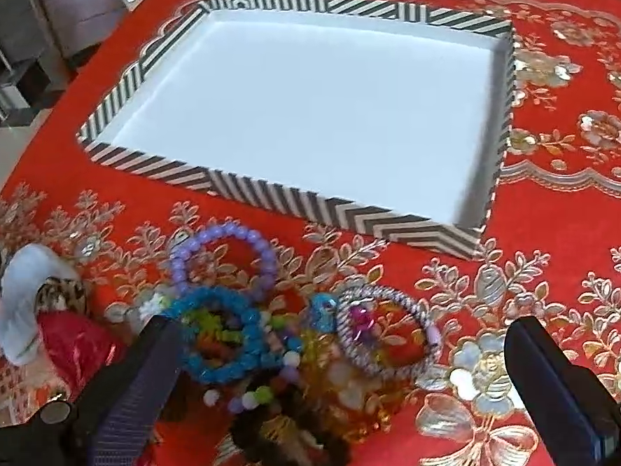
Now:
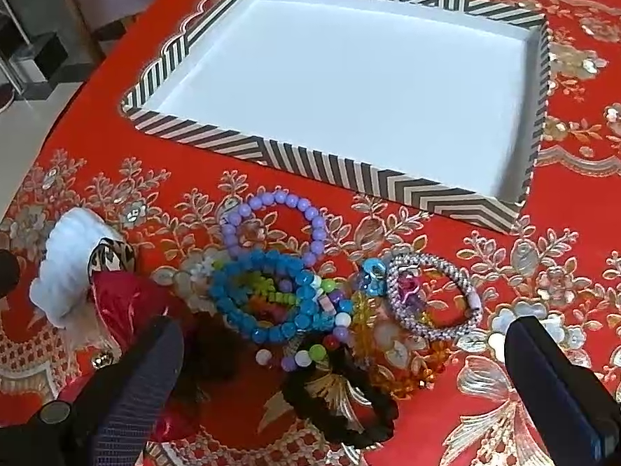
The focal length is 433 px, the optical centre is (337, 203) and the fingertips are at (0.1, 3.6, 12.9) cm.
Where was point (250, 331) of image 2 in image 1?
[198, 372]
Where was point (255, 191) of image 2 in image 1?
[205, 223]
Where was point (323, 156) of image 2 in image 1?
[269, 185]
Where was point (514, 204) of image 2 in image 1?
[474, 229]
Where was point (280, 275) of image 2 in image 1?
[226, 313]
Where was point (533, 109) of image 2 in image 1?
[498, 123]
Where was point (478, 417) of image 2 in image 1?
[440, 460]
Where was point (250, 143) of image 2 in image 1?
[197, 173]
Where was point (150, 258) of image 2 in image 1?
[103, 295]
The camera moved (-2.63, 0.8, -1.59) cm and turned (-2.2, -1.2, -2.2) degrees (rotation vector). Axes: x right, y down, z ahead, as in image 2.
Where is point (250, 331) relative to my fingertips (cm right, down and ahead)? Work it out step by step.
Same point in image 1: (198, 372)
Lens distortion: too large to triangulate
Estimated depth: about 24.2 cm
Right of the camera: about -5.1 cm
Down from the camera: about 7.5 cm
From the fingertips = (right, down, depth) - fingertips = (-5.1, 7.5, 24.2) - (0.1, 3.6, 12.9) = (-5.2, 3.9, 11.3) cm
Is that point where the fingertips would close? no
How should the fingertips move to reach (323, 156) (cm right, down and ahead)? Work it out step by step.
Same point in image 1: (269, 185)
Lens distortion: small
With the camera's turn undone = (269, 185) rotated by (2.2, 1.2, 2.2) degrees = (279, 166)
Disparity in x = 279 - 323 = -44 px
Pixels from centre = 279 - 337 = -58 px
Depth = (focal length * move right - pixels from centre * move ahead) / disparity = (433 * (-2.63) - (-58) * (-1.59)) / (-44) = (-1138.79 - 92.22) / (-44) = -1231.01 / (-44) = 28.0 cm
Right of the camera = (x - centre x) * depth / focal length = (323 - 337) * 28.0 / 433 = -0.9 cm
Down from the camera = (y - centre y) * depth / focal length = (156 - 203) * 28.0 / 433 = -3.0 cm
From the fingertips = (right, down, depth) - fingertips = (-0.9, -3.0, 28.0) - (0.1, 3.6, 12.9) = (-1.0, -6.6, 15.1) cm
Is that point where the fingertips would close? no
